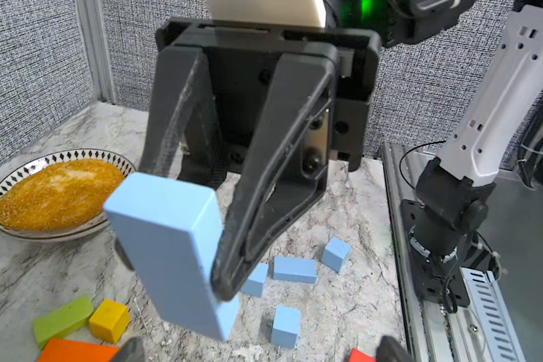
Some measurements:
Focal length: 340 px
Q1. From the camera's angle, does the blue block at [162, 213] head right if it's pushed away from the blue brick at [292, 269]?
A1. no

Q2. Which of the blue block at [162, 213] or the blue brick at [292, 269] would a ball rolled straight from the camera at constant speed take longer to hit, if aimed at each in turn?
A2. the blue brick

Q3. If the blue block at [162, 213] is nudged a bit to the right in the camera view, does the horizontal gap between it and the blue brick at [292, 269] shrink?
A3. yes

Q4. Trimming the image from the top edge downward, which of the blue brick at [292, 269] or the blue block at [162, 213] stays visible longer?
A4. the blue brick

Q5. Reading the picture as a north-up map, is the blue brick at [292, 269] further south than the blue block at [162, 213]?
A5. yes

